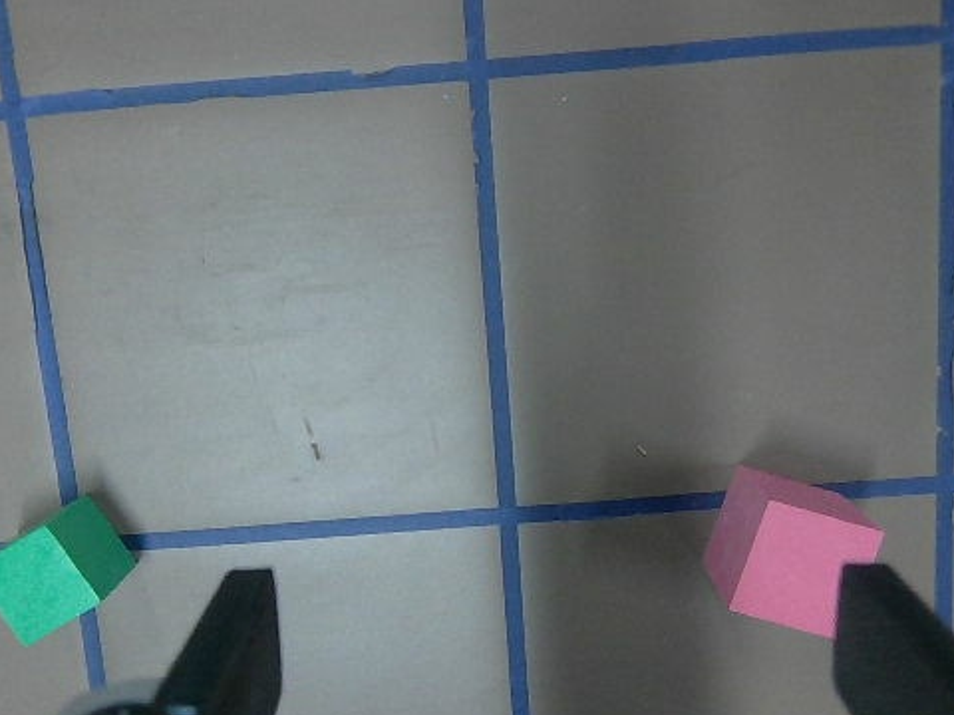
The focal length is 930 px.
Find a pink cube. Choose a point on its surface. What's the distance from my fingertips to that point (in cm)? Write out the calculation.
Where the fingertips would meet: pixel (556, 584), depth ≈ 15.9 cm
Pink cube: pixel (792, 551), depth ≈ 44.6 cm
Ahead = object depth - fingertip depth = 44.6 - 15.9 = 28.7 cm
Right of the fingertips ≈ 13.4 cm
Down from the fingertips ≈ 5.4 cm
Distance = sqrt(ahead^2 + right^2 + down^2) = sqrt(28.7^2 + 13.4^2 + 5.4^2) = 32.1 cm
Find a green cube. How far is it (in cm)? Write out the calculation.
Location: (52, 571)
Edge pixels: (30, 530), (86, 612)
Apparent span = sqrt((86 - 30)^2 + (612 - 530)^2) = 99 px
Physical span ≈ 4.9 cm
Distance from the camera = focal length * physical span / apparent span = 930 * 4.9 / 99 = 46.0 cm
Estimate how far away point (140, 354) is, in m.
0.495
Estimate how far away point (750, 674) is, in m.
0.523
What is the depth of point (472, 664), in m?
0.523
